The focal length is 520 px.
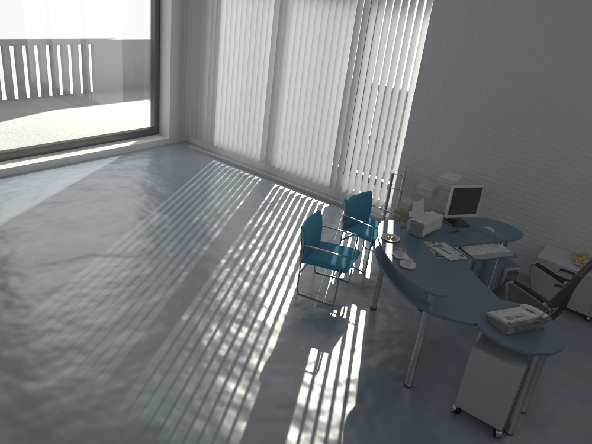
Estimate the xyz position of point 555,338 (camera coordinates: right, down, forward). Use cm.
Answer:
(177, 80, 357)

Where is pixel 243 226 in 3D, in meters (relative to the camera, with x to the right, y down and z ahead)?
(-0.64, 0.05, 6.37)

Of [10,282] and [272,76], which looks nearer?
[10,282]

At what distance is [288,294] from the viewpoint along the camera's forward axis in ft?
16.7

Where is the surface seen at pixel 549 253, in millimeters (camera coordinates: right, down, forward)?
(2667, 327, 5522)

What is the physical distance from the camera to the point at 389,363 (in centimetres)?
433

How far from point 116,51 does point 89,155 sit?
165 centimetres

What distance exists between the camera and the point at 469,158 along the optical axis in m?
6.05

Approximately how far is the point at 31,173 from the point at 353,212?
14.6ft

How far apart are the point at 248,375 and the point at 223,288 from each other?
1235 millimetres

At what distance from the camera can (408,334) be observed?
4721 mm

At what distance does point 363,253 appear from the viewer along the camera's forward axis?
20.0 feet

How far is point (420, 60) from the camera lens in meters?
6.27

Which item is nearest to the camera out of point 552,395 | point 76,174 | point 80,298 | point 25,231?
point 552,395

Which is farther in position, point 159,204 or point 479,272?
point 159,204

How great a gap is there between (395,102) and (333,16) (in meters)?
1.41

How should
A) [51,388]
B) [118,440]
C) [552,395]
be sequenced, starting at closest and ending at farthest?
[118,440]
[51,388]
[552,395]

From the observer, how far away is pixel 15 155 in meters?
7.19

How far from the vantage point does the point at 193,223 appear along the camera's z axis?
20.6ft

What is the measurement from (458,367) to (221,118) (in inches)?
218

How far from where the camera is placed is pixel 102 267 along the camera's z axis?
5.15m

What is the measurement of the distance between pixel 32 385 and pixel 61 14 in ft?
17.8

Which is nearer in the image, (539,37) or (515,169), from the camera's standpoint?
(539,37)
